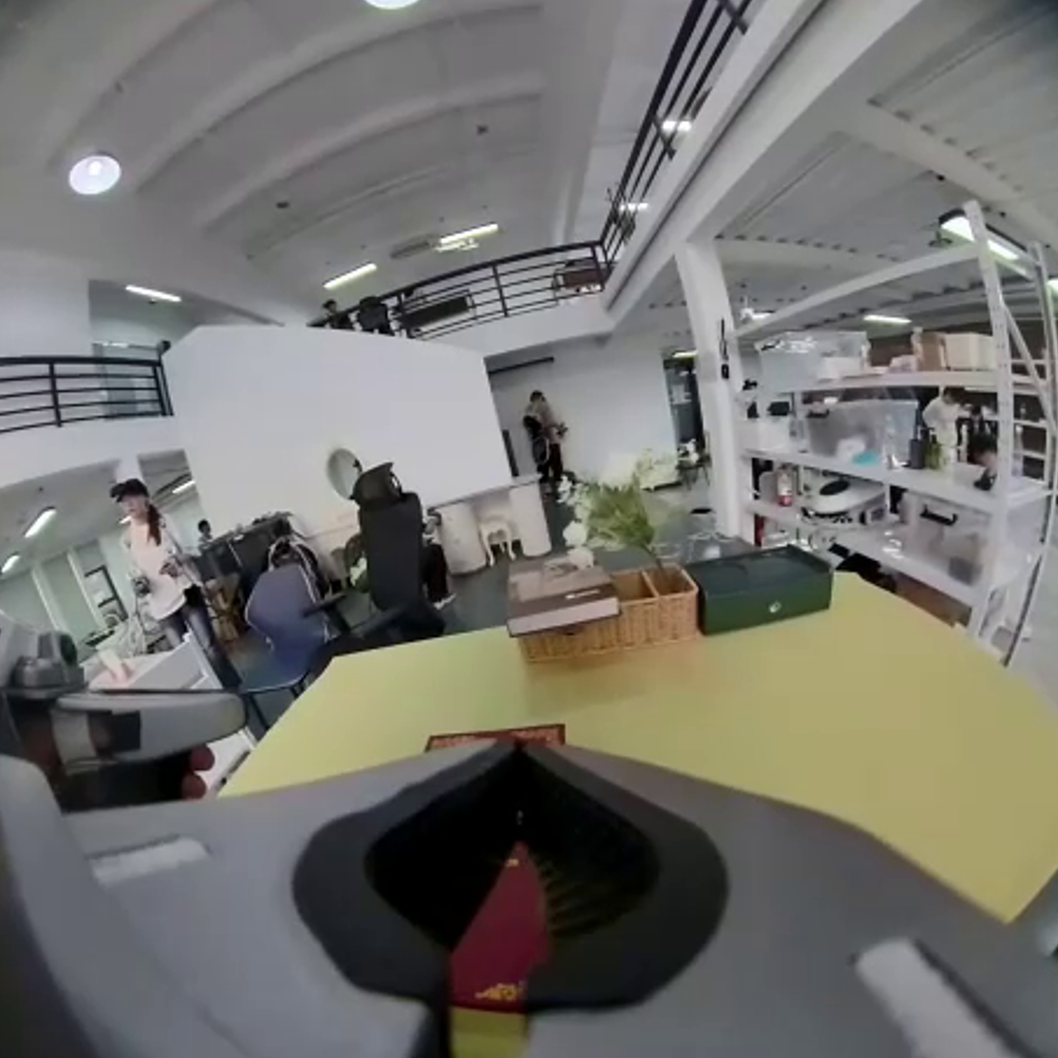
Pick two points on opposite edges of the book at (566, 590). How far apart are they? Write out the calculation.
True span ≈ 15.3 cm
Opposite edges: (510, 600), (611, 583)
Apparent span = √((611 - 510)² + (600 - 583)²) = 102 px
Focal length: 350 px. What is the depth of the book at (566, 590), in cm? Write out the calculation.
Distance = focal length × true span / apparent span = 350 × 15.3 / 102 = 52.5 cm
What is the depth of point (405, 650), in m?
0.746
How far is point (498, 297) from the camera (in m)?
4.339
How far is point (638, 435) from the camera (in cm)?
548.7
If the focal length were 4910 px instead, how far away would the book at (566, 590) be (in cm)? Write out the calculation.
Distance = focal length × true span / apparent span = 4910 × 15.3 / 102 = 736.5 cm
